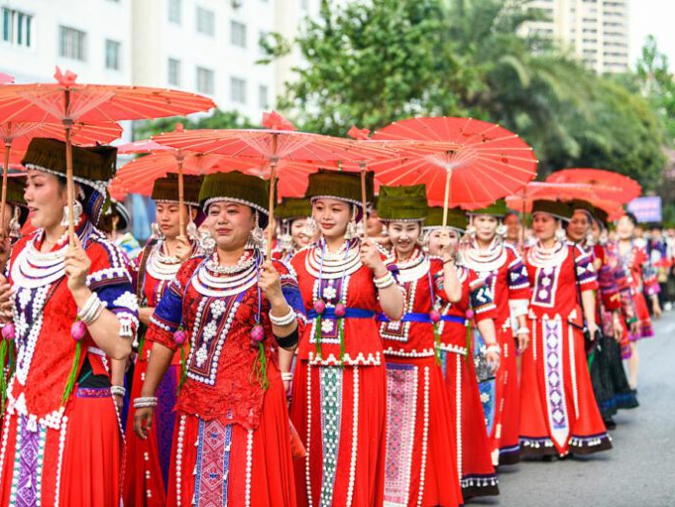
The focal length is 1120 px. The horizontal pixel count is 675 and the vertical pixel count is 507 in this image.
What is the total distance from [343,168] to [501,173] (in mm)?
1233

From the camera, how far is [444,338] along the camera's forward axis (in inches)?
324

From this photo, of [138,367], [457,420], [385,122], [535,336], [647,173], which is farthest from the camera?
[647,173]

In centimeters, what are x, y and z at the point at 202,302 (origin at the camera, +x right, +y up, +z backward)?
(-63, -23, -521)

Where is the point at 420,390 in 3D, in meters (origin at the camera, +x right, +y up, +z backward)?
(0.55, -0.91, -7.43)

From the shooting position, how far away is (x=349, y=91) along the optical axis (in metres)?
20.5

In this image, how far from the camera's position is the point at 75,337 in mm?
4576

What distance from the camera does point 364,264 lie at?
6.44 m

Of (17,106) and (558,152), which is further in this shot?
(558,152)

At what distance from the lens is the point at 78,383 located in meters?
4.66

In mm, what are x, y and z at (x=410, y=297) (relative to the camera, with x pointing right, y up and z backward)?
(488, -290, -7457)

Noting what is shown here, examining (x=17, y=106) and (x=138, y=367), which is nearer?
(x=17, y=106)

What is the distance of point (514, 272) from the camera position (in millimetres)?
9200

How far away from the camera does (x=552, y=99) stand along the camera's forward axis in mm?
30834

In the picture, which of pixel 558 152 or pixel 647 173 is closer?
pixel 558 152

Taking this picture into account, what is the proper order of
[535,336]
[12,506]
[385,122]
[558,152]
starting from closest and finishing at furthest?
[12,506], [535,336], [385,122], [558,152]

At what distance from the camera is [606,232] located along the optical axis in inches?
474

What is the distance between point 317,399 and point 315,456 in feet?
1.10

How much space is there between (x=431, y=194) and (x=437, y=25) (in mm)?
12808

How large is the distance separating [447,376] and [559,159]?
96.9 ft

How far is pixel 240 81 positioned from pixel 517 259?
36184 mm

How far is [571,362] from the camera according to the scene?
32.8 feet

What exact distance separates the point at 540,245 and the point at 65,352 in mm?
6292
